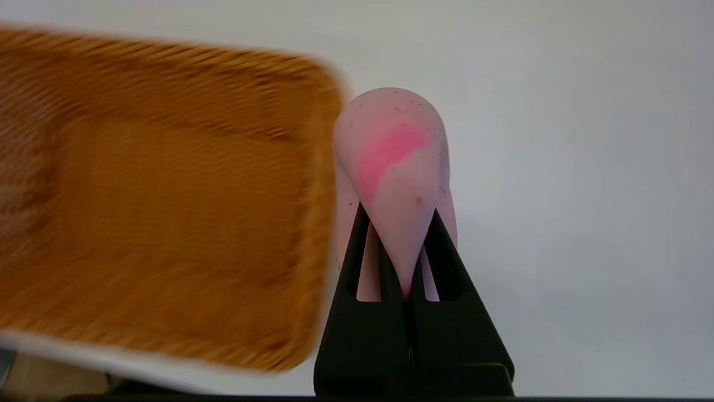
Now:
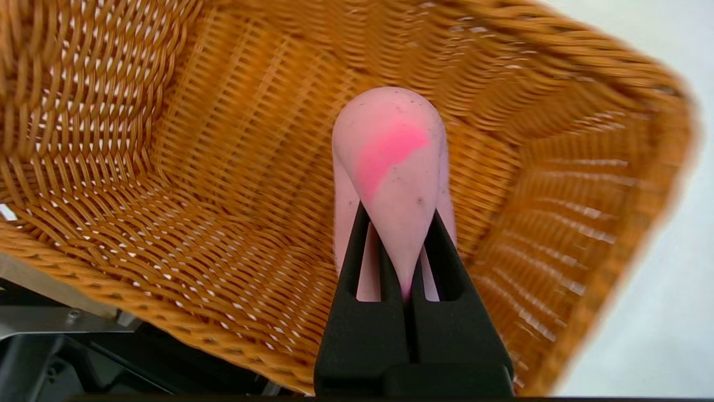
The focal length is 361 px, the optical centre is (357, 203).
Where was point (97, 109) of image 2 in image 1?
out of view
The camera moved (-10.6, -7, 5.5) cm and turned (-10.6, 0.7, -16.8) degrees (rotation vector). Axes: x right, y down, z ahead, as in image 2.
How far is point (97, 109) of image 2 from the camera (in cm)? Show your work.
Same point in image 1: out of view, so can't triangulate
Depth by eye ≈ 20.5 cm
